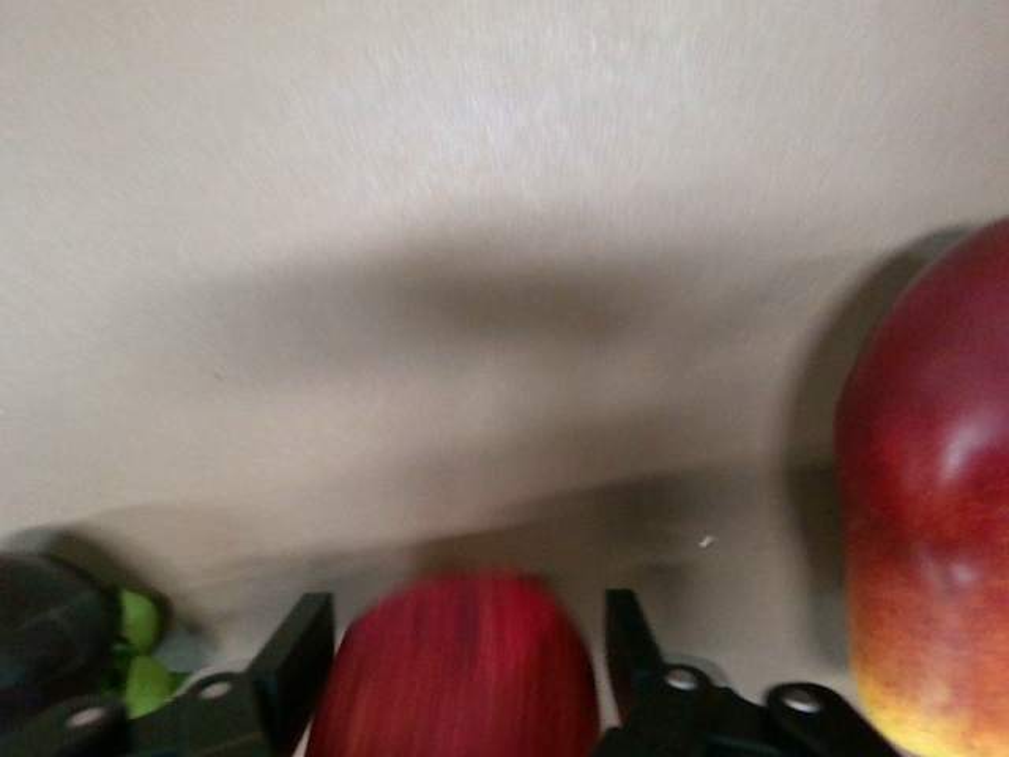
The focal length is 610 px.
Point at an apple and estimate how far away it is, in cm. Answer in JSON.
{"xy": [467, 663], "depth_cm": 12.2}
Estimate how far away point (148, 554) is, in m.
0.168
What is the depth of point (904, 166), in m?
0.133
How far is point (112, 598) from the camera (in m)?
0.157
